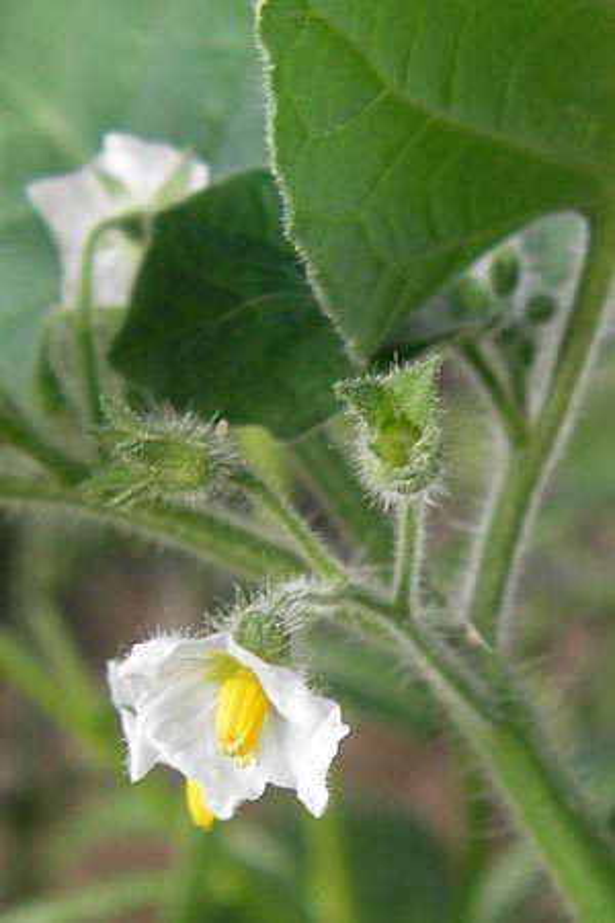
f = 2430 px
the green stem located at (87, 316) z-depth: 4.9 inches
true distance the green stem located at (87, 316) to the white flower located at (224, 720): 1.1 inches
direct distance the yellow stamen cone located at (240, 716)–the green flower bud located at (158, 456): 0.5 inches
depth reading for point (70, 234): 5.4 inches
the yellow stamen cone located at (240, 716) range from camera: 4.2 inches
